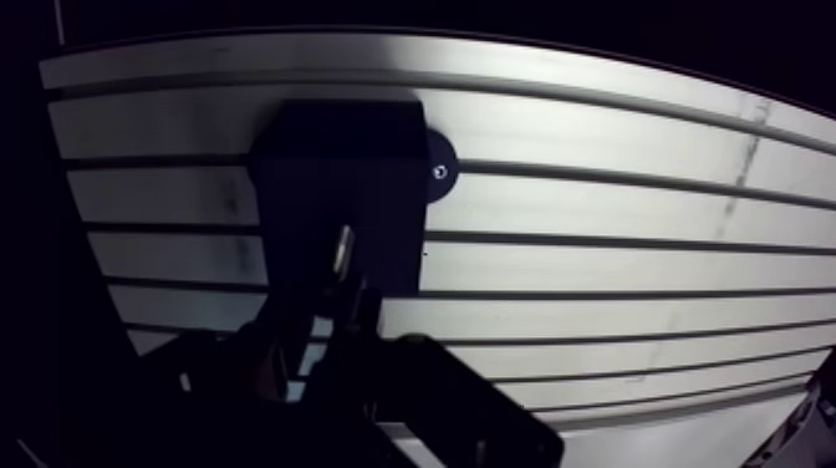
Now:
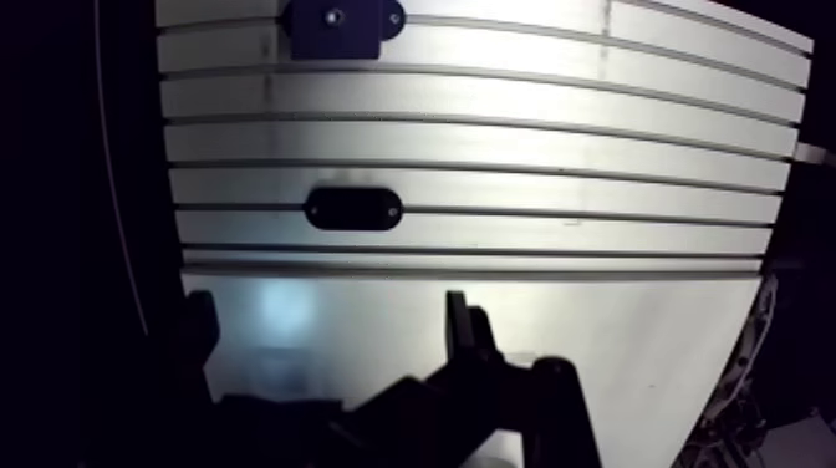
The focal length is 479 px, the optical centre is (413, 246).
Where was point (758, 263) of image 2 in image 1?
[808, 377]
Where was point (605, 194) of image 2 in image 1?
[680, 352]
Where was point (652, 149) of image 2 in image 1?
[746, 304]
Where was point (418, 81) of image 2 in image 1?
[470, 253]
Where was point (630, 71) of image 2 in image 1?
[752, 226]
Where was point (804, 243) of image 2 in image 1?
hidden
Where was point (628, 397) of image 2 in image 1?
out of view
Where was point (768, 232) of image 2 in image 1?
[827, 352]
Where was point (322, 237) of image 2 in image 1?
hidden
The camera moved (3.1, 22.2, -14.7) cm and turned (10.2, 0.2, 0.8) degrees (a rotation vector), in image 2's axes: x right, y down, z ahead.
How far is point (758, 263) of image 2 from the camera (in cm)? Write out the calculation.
Same point in image 1: (808, 377)
Lens distortion: too large to triangulate
Estimated depth ~ 56.7 cm
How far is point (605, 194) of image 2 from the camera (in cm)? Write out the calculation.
Same point in image 1: (680, 352)
Lens distortion: too large to triangulate
Estimated depth ~ 51.4 cm
